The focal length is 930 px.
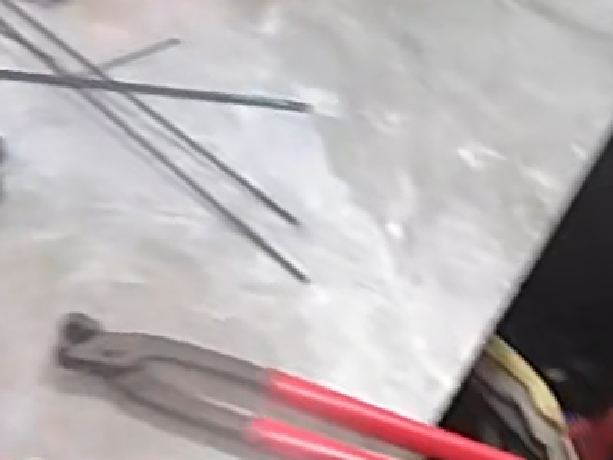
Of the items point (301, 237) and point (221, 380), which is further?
point (301, 237)

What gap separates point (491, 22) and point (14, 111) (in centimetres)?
32.3

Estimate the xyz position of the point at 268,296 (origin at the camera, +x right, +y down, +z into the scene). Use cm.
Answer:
(-2.0, 3.2, 46.4)

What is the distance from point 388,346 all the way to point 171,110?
180 millimetres

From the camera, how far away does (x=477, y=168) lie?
1.788 ft

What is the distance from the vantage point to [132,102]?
0.52m

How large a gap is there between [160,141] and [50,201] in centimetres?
7.3

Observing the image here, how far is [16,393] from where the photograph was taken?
40.0 centimetres

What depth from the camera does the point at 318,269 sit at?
1.574 feet

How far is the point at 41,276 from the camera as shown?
44.2 cm

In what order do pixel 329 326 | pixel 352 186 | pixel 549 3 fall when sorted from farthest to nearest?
pixel 549 3
pixel 352 186
pixel 329 326

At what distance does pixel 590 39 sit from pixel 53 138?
0.36m

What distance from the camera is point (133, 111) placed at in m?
0.52

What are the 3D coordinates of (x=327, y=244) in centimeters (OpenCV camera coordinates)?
(1.0, 0.7, 49.1)

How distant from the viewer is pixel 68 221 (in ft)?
1.53

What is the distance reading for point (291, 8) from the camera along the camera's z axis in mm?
608

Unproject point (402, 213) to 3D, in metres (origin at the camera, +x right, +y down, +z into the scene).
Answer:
(0.049, -0.010, 0.513)

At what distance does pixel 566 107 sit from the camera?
0.59 m

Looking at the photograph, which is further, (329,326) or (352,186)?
(352,186)

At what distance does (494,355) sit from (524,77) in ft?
0.72

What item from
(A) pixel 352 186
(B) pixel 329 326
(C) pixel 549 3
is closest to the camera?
(B) pixel 329 326

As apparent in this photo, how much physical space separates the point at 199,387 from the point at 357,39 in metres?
0.28

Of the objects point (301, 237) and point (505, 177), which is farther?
point (505, 177)
